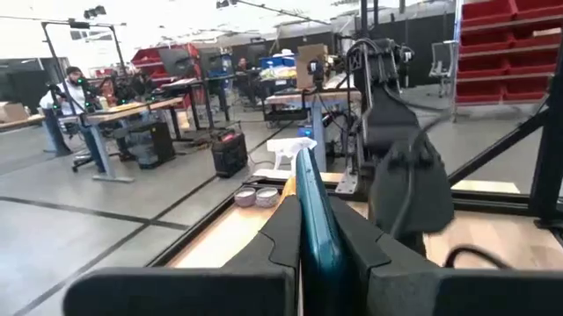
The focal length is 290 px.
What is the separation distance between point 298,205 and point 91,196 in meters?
4.055

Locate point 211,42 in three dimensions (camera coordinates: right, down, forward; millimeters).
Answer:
(-1319, -2162, 5198)

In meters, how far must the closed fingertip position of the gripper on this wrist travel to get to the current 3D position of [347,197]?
0.690

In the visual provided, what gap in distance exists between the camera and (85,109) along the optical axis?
364.4 centimetres

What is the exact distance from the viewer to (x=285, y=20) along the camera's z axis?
5040 mm

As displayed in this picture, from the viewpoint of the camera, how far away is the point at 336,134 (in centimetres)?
304.8

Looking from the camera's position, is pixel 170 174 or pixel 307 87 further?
pixel 170 174

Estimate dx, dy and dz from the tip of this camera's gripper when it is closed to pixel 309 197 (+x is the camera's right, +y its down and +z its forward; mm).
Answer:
(-2, -7, -14)

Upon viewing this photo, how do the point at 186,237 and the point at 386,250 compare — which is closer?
the point at 386,250

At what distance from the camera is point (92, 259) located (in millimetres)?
2219

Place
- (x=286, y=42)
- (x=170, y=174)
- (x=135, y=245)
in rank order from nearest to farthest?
(x=135, y=245), (x=170, y=174), (x=286, y=42)

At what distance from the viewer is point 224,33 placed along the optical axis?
5.185 metres

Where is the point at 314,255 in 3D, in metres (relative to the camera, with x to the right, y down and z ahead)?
(0.008, 0.025, 0.074)

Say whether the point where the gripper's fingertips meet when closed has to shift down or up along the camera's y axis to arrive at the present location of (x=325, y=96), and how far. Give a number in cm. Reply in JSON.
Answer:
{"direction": "up", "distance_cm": 56.7}

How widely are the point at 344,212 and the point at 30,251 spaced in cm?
329.7

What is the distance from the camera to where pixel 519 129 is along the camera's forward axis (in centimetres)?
60.2

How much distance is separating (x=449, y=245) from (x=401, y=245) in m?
0.620

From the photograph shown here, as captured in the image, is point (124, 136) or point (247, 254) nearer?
point (247, 254)

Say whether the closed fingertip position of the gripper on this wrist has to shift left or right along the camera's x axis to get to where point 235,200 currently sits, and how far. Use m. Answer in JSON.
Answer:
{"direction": "left", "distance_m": 0.156}

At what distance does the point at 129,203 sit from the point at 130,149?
132.8 cm

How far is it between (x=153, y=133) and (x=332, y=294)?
4.413m

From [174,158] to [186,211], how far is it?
1951 millimetres

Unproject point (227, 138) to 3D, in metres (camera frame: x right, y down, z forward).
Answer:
(-0.687, -0.271, 3.491)

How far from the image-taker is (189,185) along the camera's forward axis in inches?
134.31

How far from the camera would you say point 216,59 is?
204.79 inches

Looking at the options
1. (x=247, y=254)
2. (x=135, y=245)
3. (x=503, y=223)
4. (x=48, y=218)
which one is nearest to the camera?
(x=247, y=254)

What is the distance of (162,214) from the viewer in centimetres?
279.5
